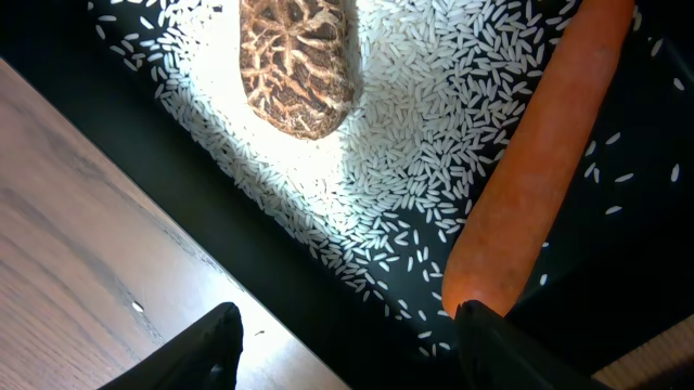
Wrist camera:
(1) Work out how far the point at (440, 353) is from the point at (433, 261).
A) 8 centimetres
B) 5 centimetres
Solution: B) 5 centimetres
(2) Tell which is farther away: the point at (621, 139) or the point at (155, 221).
A) the point at (155, 221)
B) the point at (621, 139)
Solution: A) the point at (155, 221)
(3) what is distance of the point at (433, 261) to the camera
A) 11 centimetres
B) 16 centimetres
Solution: B) 16 centimetres
(4) Which of the point at (560, 82) and the point at (176, 273) is at the front, depth-wise?
A) the point at (560, 82)
B) the point at (176, 273)
Solution: A) the point at (560, 82)
(5) What's the distance to the point at (65, 159) from the camera position?
A) 29 centimetres
B) 17 centimetres
Solution: B) 17 centimetres
(6) Length of the straight line joining the point at (176, 273) and the point at (560, 82)?
A) 19 centimetres
B) 9 centimetres
Solution: A) 19 centimetres
(7) Now find how far the point at (65, 159) is from the point at (621, 139).
A) 25 centimetres
B) 40 centimetres
Solution: A) 25 centimetres
(8) Guess how far the point at (440, 353) is from the lens.
A) 18 centimetres
B) 9 centimetres
Solution: A) 18 centimetres
